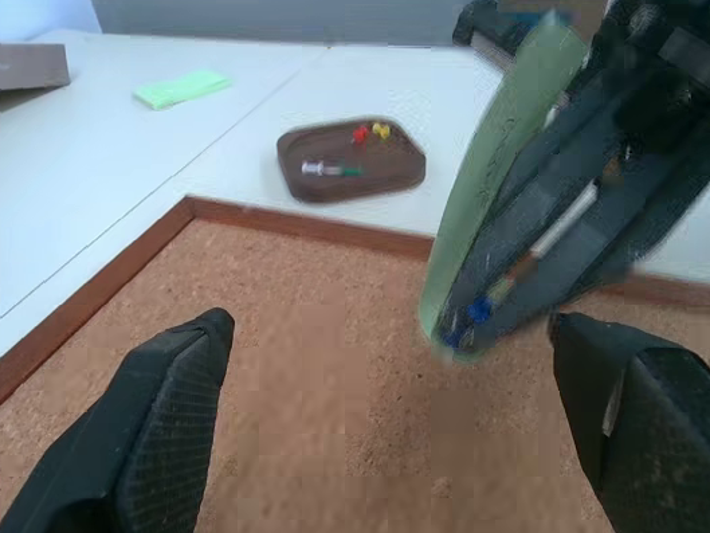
Find the distance between the surface at (285, 320) and the camera. Reply in plain English.
Answer: The camera is 0.222 m from the surface at (285, 320).
closer one? the surface at (636, 399) / the surface at (533, 192)
Reply in plain English.
Answer: The surface at (636, 399), it seems.
Does the surface at (145, 175) appear closer to the camera than the surface at (475, 265) in this picture? Reply YES or NO.
Answer: NO.
distance camera the surface at (600, 439)
Reply in plain English.
Answer: 0.081 m from the camera.
